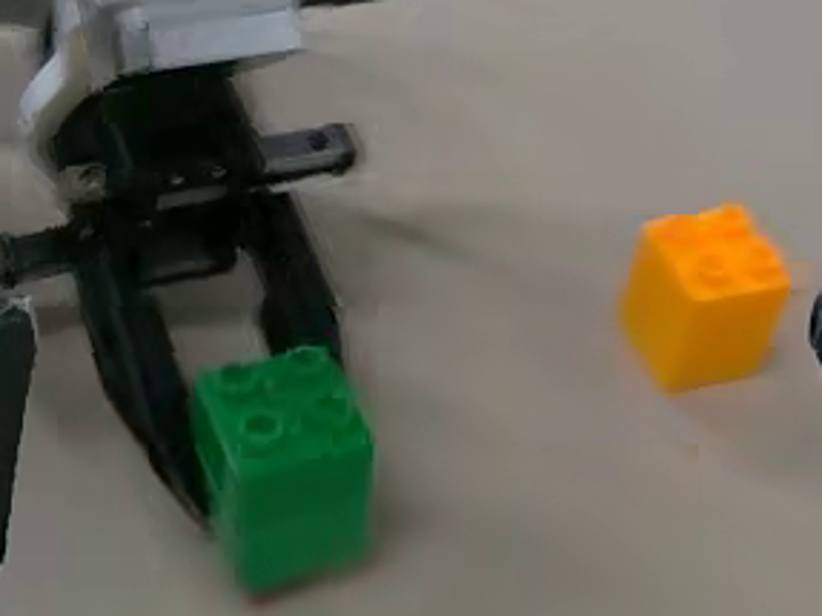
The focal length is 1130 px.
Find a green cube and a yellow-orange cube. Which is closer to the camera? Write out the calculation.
Green cube: at (279, 422), depth ≈ 24.2 cm
Yellow-orange cube: at (711, 285), depth ≈ 29.2 cm
Comparison: 24.2 < 29.2
Closer to the camera: green cube
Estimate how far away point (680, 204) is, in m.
0.366
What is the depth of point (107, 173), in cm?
27.7
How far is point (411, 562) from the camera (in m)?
0.261
